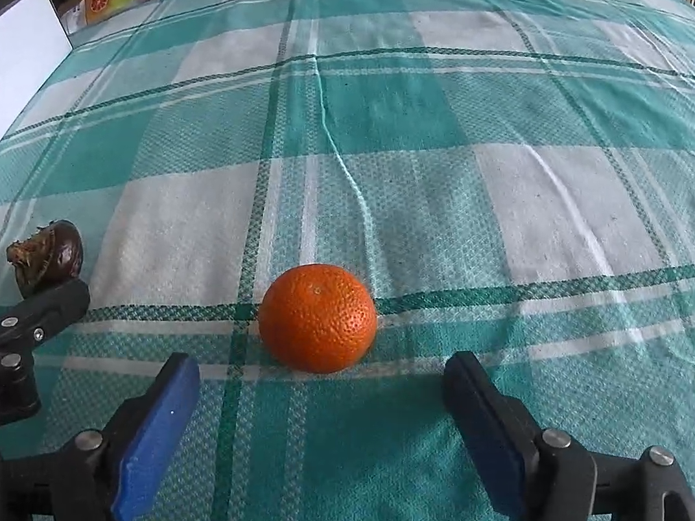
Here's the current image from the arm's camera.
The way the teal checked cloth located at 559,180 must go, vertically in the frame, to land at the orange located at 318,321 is down.
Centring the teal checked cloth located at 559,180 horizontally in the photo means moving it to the left.
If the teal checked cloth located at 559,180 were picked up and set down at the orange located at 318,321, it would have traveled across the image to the left.
